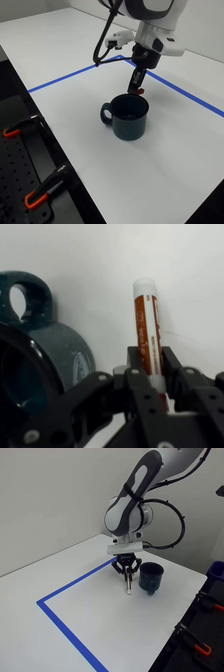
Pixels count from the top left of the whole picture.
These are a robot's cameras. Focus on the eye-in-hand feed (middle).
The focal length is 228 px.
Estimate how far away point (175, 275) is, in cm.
19.0
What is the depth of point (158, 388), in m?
0.15
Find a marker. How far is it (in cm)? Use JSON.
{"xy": [147, 323], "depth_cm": 16.6}
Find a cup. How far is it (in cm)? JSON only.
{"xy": [61, 345], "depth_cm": 14.9}
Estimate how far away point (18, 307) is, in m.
0.22
